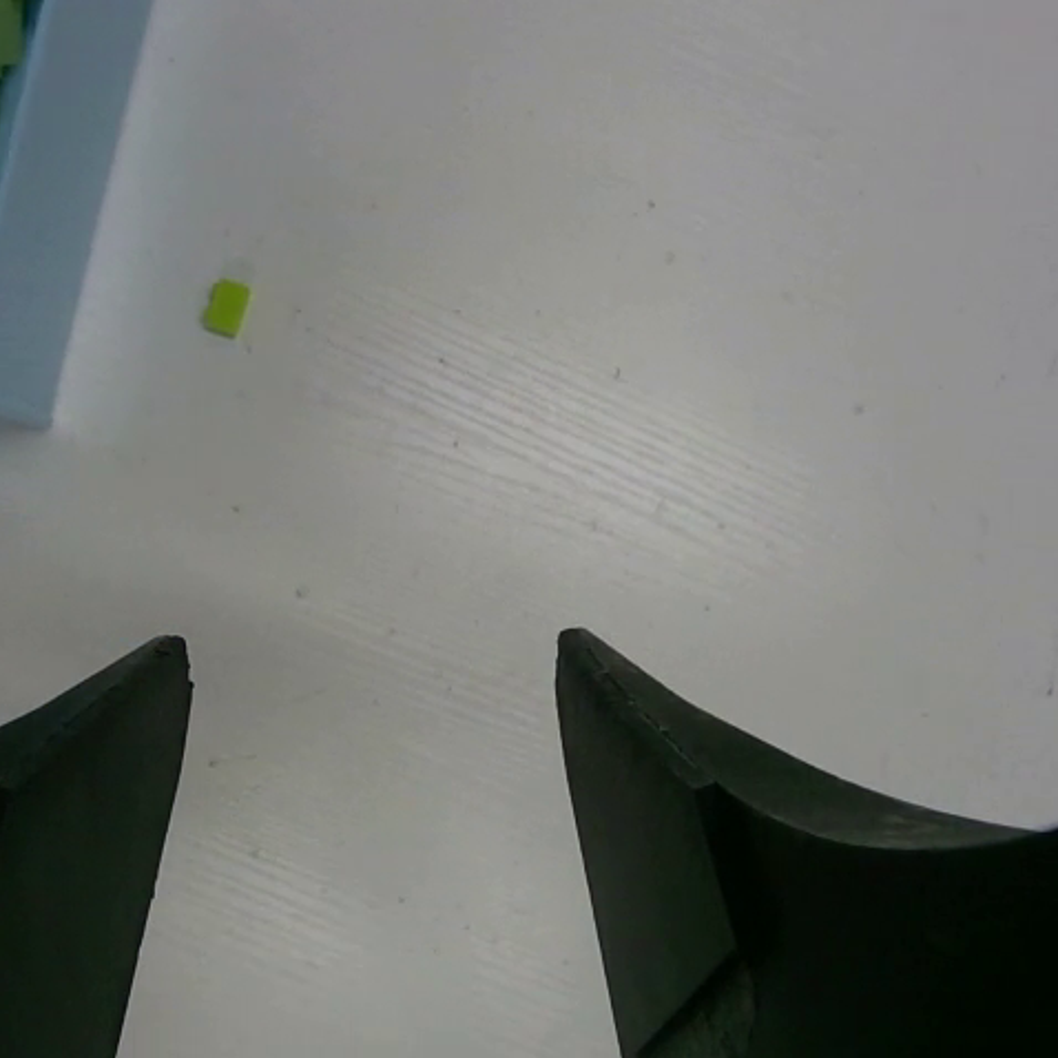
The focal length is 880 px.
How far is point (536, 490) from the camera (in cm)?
29.7
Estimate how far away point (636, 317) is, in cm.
29.9
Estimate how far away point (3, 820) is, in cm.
7.9
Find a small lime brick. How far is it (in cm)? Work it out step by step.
Pixel: (229, 304)
Opposite edges: (219, 335), (235, 282)
Apparent size = √((235 - 219)² + (335 - 282)²) = 55 px
Physical size ≈ 1.8 cm
Depth = focal length · physical size / apparent size = 880 · 1.8 / 55 = 28.8 cm
